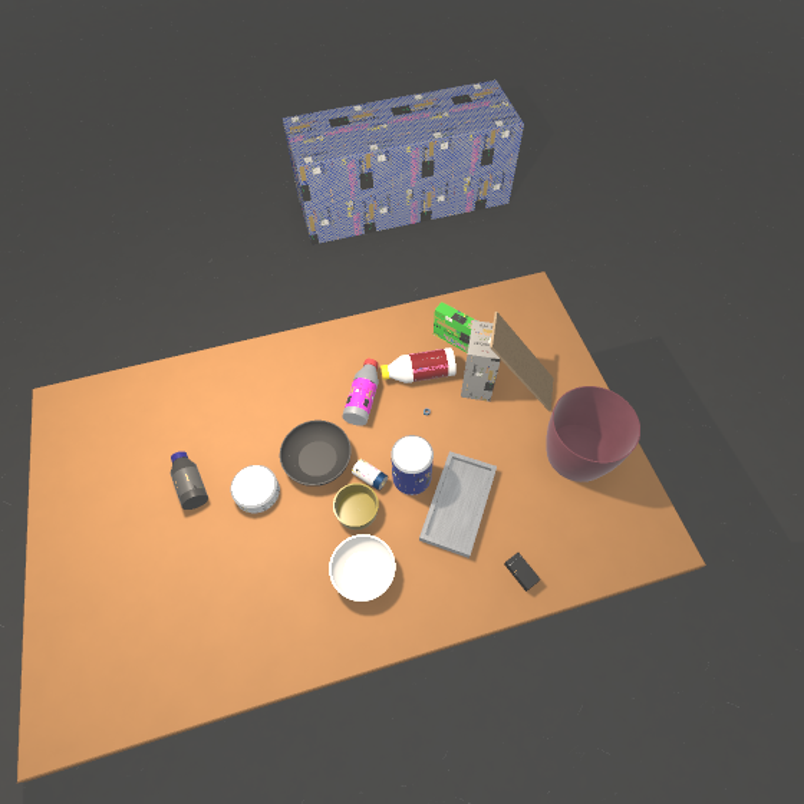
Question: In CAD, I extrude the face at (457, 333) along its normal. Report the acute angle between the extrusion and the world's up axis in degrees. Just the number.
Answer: 90

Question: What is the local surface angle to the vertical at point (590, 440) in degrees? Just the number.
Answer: 89

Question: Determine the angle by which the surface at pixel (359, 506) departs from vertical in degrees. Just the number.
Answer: 90

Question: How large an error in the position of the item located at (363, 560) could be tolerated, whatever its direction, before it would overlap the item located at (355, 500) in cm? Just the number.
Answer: 1.6

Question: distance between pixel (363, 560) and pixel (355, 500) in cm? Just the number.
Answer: 11.4

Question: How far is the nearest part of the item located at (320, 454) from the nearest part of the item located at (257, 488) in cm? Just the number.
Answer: 1.8

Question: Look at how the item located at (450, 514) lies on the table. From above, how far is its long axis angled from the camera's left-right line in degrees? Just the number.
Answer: 70

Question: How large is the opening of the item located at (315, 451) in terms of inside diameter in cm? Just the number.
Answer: 13.0

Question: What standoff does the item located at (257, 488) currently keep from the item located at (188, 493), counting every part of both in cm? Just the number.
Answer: 4.2

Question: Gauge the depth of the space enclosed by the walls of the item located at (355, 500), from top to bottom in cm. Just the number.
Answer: 3.0

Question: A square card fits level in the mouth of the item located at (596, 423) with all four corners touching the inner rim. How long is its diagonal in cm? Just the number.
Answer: 14.8

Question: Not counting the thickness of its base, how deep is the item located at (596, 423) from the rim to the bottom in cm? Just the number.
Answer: 11.9

